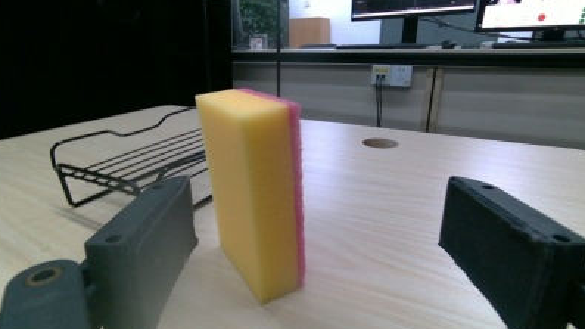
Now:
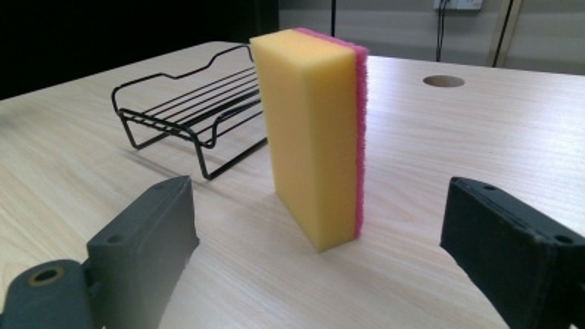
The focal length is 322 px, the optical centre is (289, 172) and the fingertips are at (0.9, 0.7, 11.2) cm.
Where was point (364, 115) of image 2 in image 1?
[300, 164]
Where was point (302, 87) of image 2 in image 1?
[240, 136]
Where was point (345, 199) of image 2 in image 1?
[286, 247]
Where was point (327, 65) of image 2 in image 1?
[263, 117]
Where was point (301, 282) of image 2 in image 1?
out of view
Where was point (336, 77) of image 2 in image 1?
[271, 127]
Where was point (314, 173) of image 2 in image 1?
[253, 219]
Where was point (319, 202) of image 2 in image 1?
[259, 249]
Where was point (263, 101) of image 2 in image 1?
[205, 152]
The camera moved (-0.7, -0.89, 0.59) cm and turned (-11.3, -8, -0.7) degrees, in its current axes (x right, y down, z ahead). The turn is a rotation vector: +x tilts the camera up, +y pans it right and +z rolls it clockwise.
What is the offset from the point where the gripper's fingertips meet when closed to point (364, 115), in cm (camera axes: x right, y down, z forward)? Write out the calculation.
In image 1: (300, 164)
Lens distortion: small
Corrected for the turn = (300, 164) rotated by (11.3, 8, 0.7) degrees = (347, 99)
Disparity in x = 347 - 364 = -17 px
Pixels from centre = 347 - 289 = 58 px
Depth = (focal length * move right - pixels from centre * move ahead) / disparity = (322 * (-0.7) - 58 * 0.59) / (-17) = (-225.4 - 34.22) / (-17) = -259.62 / (-17) = 15.3 cm
Right of the camera = (x - centre x) * depth / focal length = (364 - 289) * 15.3 / 322 = 3.6 cm
Down from the camera = (y - centre y) * depth / focal length = (115 - 172) * 15.3 / 322 = -2.7 cm
From the fingertips = (right, down, depth) - fingertips = (3.6, -2.7, 15.3) - (0.9, 0.7, 11.2) = (2.7, -3.4, 4.1) cm
Between the fingers? no
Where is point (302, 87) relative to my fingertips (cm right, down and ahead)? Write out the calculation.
In image 1: (240, 136)
Lens distortion: small
Corrected for the turn = (240, 136) rotated by (11.3, 8, 0.7) degrees = (285, 70)
Disparity in x = 285 - 302 = -17 px
Pixels from centre = 285 - 289 = -4 px
Depth = (focal length * move right - pixels from centre * move ahead) / disparity = (322 * (-0.7) - (-4) * 0.59) / (-17) = (-225.4 - (-2.36)) / (-17) = -223.04 / (-17) = 13.1 cm
Right of the camera = (x - centre x) * depth / focal length = (302 - 289) * 13.1 / 322 = 0.5 cm
Down from the camera = (y - centre y) * depth / focal length = (87 - 172) * 13.1 / 322 = -3.5 cm
From the fingertips = (right, down, depth) - fingertips = (0.5, -3.5, 13.1) - (0.9, 0.7, 11.2) = (-0.4, -4.2, 1.9) cm
Between the fingers? no
